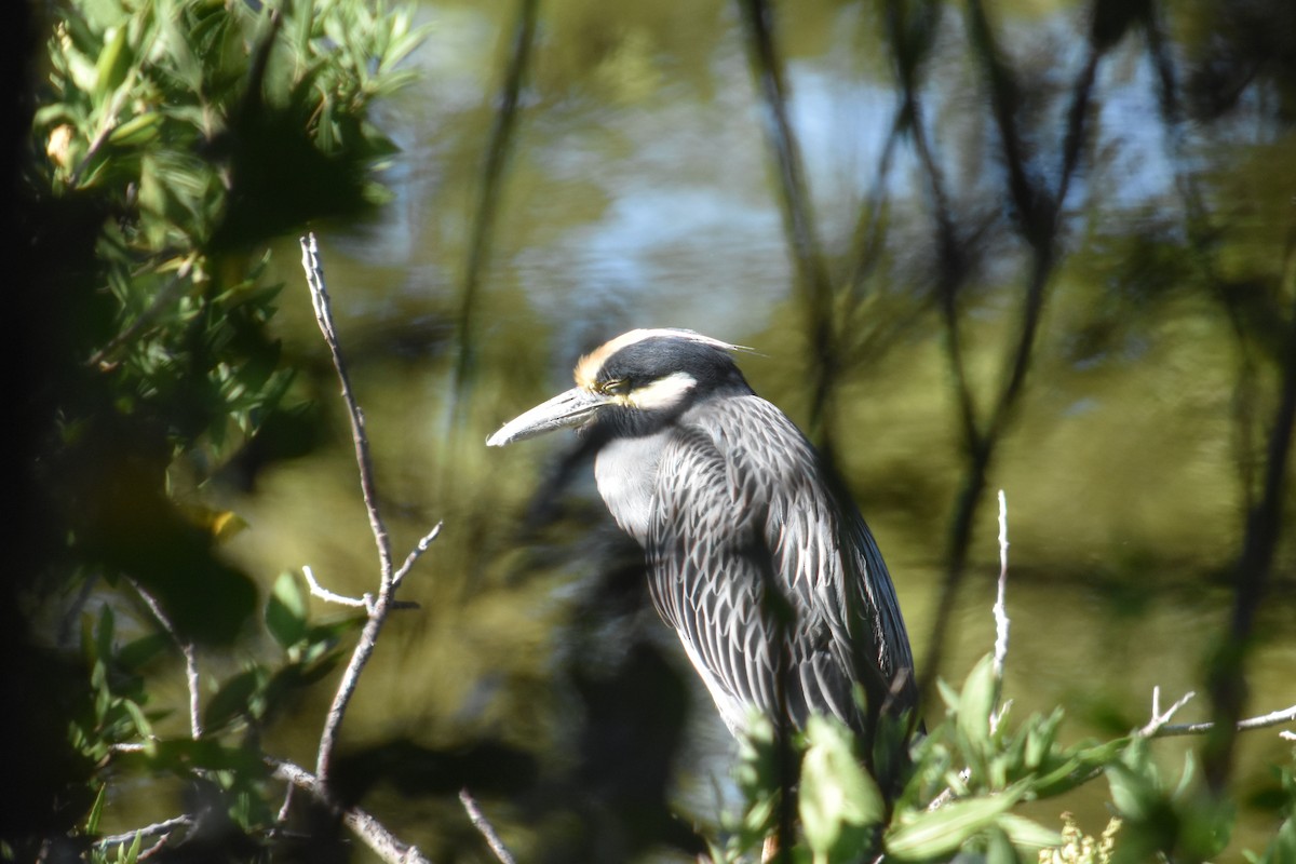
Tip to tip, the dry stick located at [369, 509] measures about 30.8 centimetres.
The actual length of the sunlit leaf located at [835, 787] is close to 6.3 centimetres.
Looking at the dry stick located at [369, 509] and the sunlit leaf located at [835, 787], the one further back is the dry stick.
